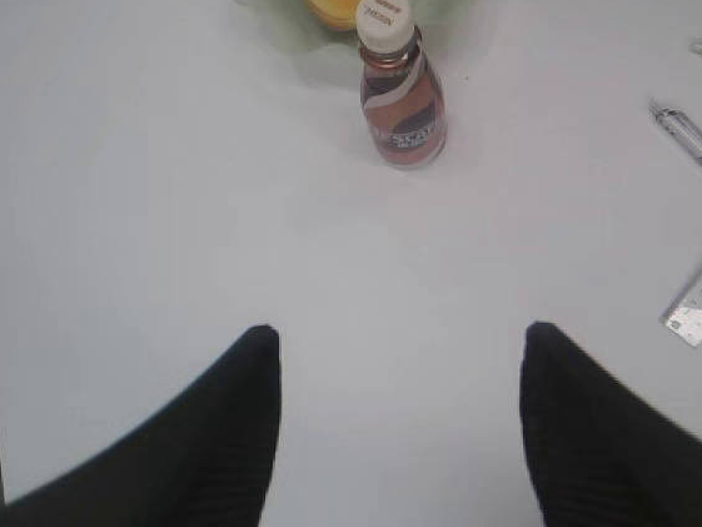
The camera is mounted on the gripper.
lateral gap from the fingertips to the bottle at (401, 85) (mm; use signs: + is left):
-3
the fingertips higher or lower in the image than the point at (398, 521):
higher
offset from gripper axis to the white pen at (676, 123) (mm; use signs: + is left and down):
[-208, 35]
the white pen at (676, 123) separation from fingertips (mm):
408
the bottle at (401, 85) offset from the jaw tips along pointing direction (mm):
277
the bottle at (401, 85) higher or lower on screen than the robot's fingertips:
higher
